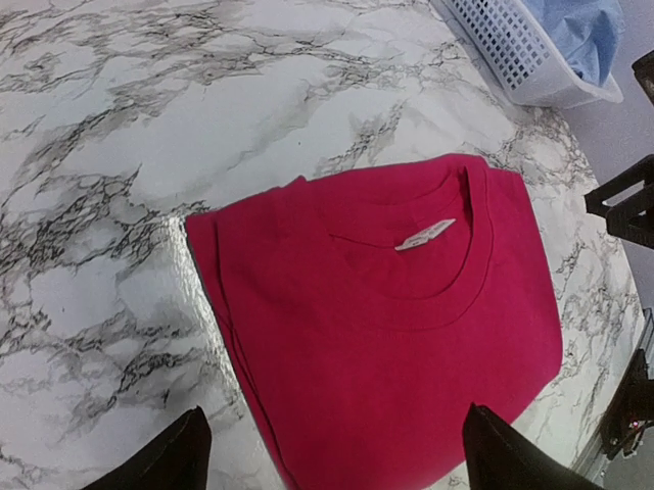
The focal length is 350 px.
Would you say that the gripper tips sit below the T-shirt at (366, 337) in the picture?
yes
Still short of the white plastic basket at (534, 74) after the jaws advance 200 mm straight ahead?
yes
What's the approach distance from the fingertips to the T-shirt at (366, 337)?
100 mm
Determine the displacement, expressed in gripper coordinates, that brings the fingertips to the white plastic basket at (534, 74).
right 230 mm, up 142 mm, forward 308 mm
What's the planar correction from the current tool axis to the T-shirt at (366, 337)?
right 18 mm, down 44 mm
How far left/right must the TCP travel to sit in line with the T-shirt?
right 18 mm
